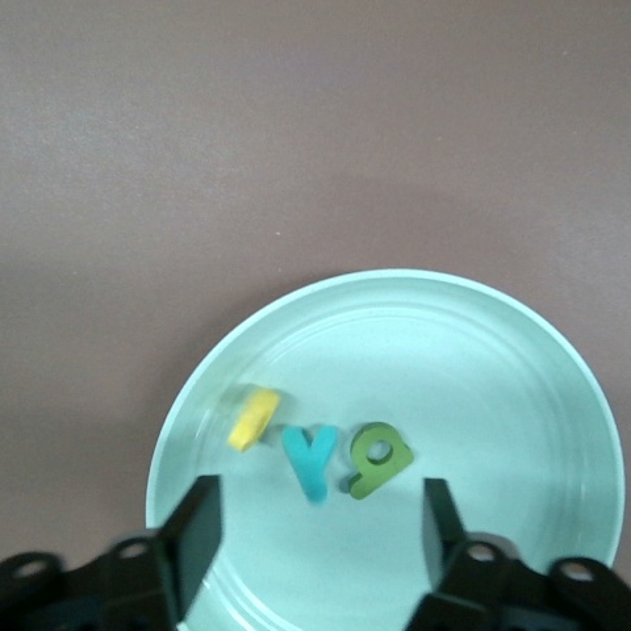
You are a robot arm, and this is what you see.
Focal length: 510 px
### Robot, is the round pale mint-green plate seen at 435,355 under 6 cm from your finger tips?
No

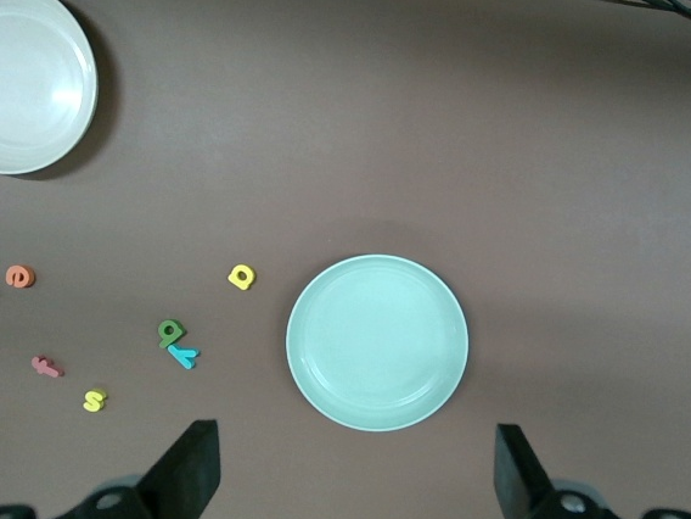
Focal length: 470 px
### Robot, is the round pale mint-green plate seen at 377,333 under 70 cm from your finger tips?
Yes

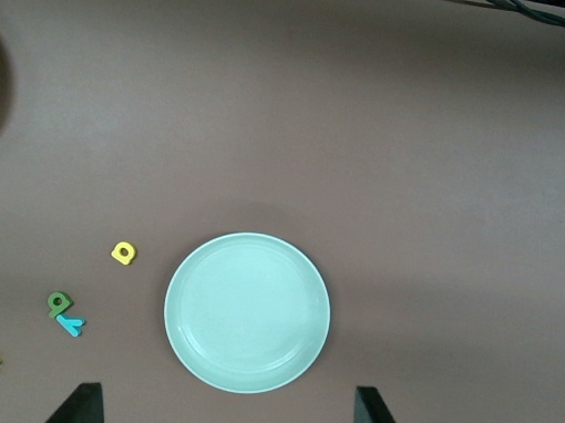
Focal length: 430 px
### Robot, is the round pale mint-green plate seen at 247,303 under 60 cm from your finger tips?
Yes

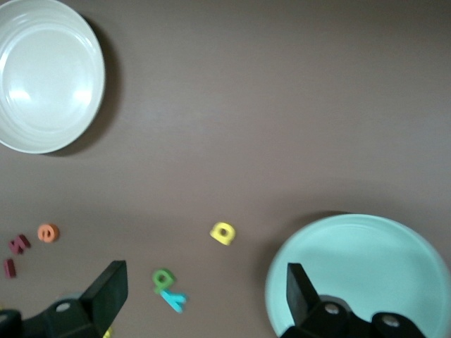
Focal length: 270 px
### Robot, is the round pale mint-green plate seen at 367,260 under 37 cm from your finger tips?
Yes

